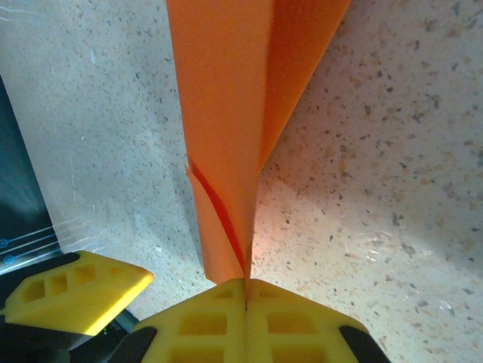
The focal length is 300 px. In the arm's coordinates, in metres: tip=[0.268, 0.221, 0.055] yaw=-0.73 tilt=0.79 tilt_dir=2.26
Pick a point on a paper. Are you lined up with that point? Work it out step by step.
Paper: pixel (227, 113)
Where the gripper would land if it went straight down: (324, 239)
Gap right in the picture ≈ -0.050 m
Gap up in the picture ≈ 0.049 m
Picture right, in the arm's axes = (cos(yaw), sin(yaw)) = (cos(-0.73), sin(-0.73)) = (0.745, -0.667)
Picture up, in the arm's axes = (-sin(yaw), cos(yaw)) = (0.667, 0.745)
Move = gap right × picture right + gap up × picture up = -0.050 × (0.745, -0.667) + 0.049 × (0.667, 0.745) = (-0.005, 0.070) m
Target = tip + move = (0.268, 0.221) + (-0.005, 0.070) = (0.263, 0.291) m
Length of the move = √((-0.005)² + 0.070²) = 0.070 m
Lined up (within 0.02 m)? 0.070 ≥ 0.02, so no
